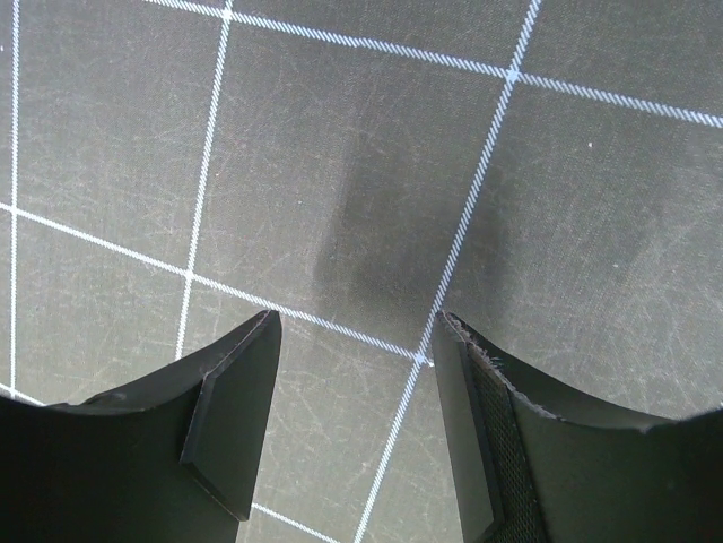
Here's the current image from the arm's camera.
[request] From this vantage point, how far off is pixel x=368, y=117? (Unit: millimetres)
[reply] 162 mm
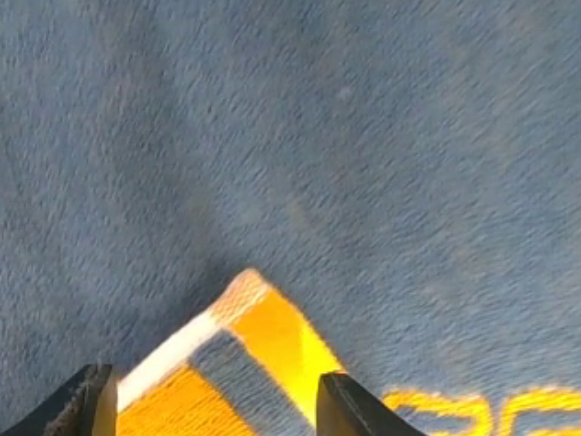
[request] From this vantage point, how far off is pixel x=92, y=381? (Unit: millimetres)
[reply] 135 mm
